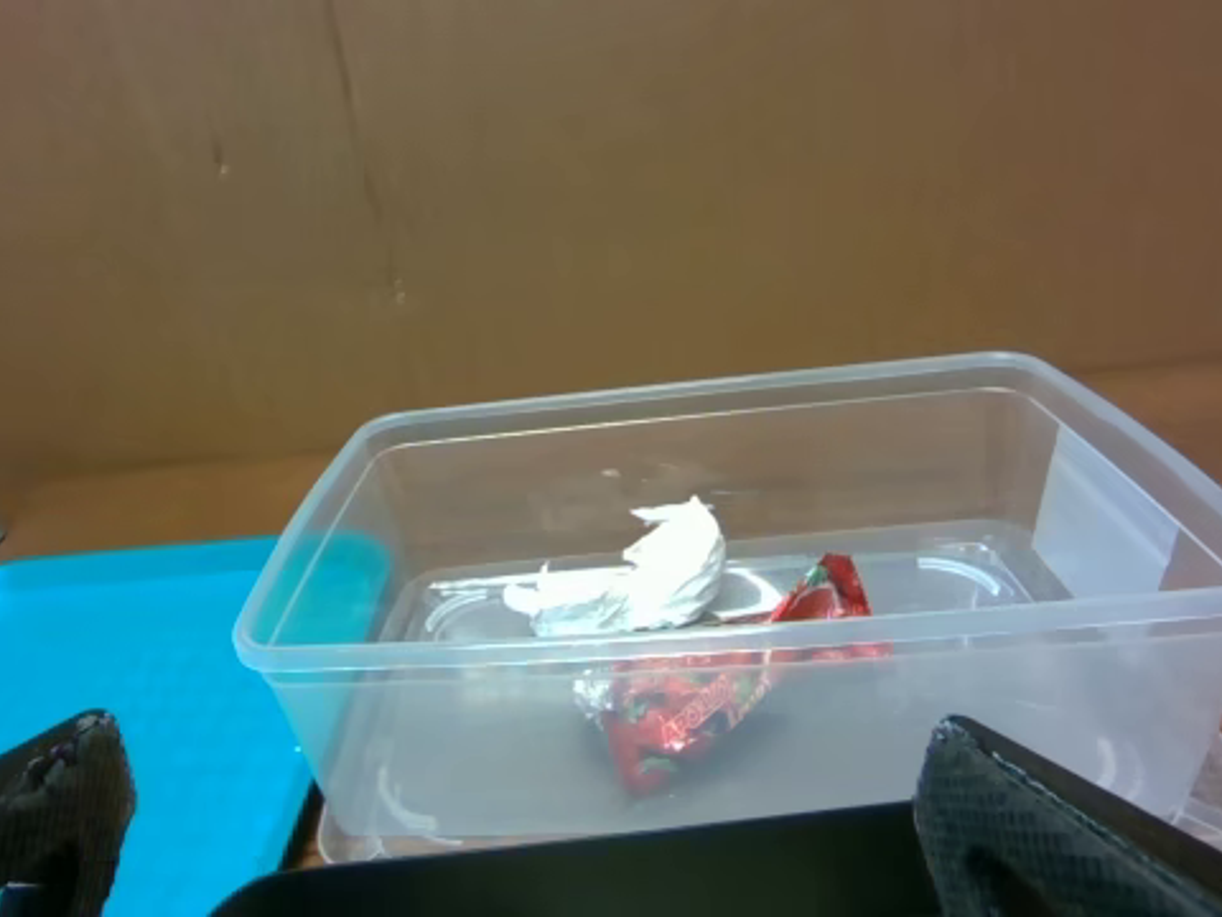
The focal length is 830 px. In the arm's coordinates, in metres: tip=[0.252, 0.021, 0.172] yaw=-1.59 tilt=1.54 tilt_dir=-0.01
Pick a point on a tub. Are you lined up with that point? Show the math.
Tub: pixel (474, 666)
Where the gripper would land, going straight down: below the picture
Offset right in the picture ~ -0.028 m
Offset up in the picture ~ 0.122 m
Picture right, in the arm's axes = (cos(yaw), sin(yaw)) = (cos(-1.59), sin(-1.59)) = (-0.019, -1.000)
Picture up, in the arm's axes = (-sin(yaw), cos(yaw)) = (1.000, -0.019)
Move = offset right * picture right + offset up * picture up = -0.028 * (-0.019, -1.000) + 0.122 * (1.000, -0.019) = (0.123, 0.026) m
New position = tip + move = (0.252, 0.021) + (0.123, 0.026) = (0.375, 0.047) m
Length of the move = sqrt(0.123**2 + 0.026**2) = 0.126 m
Lined up (within 0.02 m)? 0.126 >= 0.02, so no
